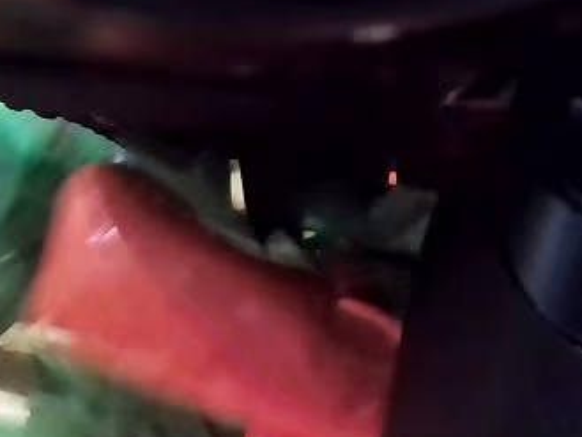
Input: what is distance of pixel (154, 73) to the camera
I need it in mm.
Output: roughly 54 mm
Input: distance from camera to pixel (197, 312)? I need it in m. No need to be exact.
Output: roughly 0.07 m
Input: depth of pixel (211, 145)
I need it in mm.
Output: roughly 68 mm
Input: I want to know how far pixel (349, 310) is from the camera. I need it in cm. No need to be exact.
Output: roughly 7 cm
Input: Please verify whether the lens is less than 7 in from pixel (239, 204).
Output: yes
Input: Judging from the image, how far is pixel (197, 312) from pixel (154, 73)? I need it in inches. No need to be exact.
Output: roughly 1 in
